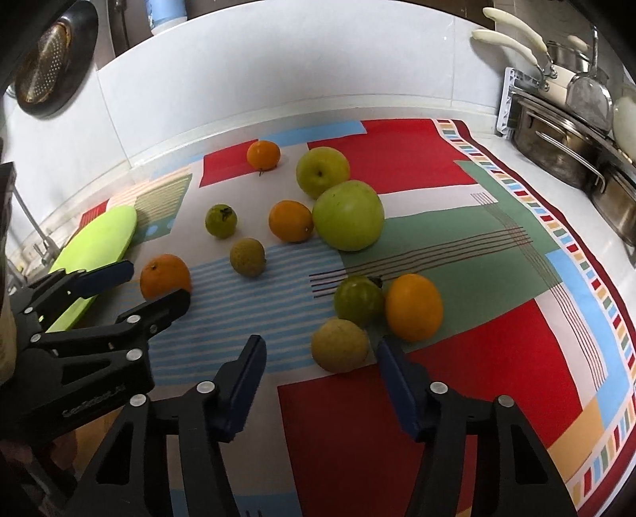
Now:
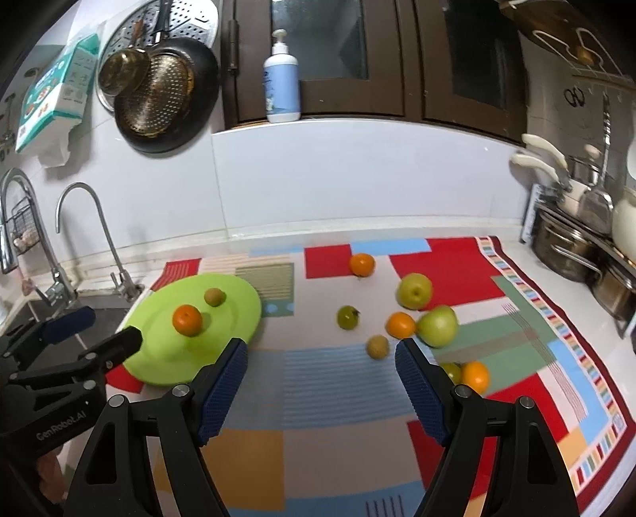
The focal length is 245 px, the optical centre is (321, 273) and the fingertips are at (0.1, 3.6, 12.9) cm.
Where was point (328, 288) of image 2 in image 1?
[221, 192]
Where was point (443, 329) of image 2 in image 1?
[351, 218]
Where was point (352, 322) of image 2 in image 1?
[226, 226]
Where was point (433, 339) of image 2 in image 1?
[341, 237]
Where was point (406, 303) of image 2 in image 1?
[308, 190]
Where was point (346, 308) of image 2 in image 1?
[216, 208]
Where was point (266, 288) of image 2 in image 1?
[155, 210]
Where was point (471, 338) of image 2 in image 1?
[418, 238]
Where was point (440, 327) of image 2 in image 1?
[346, 214]
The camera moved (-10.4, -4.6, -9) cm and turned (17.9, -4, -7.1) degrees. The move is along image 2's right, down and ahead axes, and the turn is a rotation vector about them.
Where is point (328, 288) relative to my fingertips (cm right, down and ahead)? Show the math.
Same point in image 1: (221, 192)
Lens distortion: too large to triangulate
Depth by eye ≈ 37.9 cm
Right of the camera = (x - centre x) · depth / focal length = (328 - 321) · 37.9 / 245 = 1.1 cm
Down from the camera = (y - centre y) · depth / focal length = (288 - 273) · 37.9 / 245 = 2.3 cm
From the fingertips = (right, down, depth) - fingertips = (1.1, 2.3, 37.9) - (0.1, 3.6, 12.9) = (1.0, -1.3, 25.0) cm
Between the fingers? no
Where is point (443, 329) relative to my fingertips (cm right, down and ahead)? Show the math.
Same point in image 1: (351, 218)
Lens distortion: too large to triangulate
Depth by eye ≈ 24.5 cm
Right of the camera ≈ 13.5 cm
Down from the camera ≈ 6.3 cm
From the fingertips = (right, down, depth) - fingertips = (13.5, 6.3, 24.5) - (0.1, 3.6, 12.9) = (13.4, 2.7, 11.6) cm
Between the fingers? no
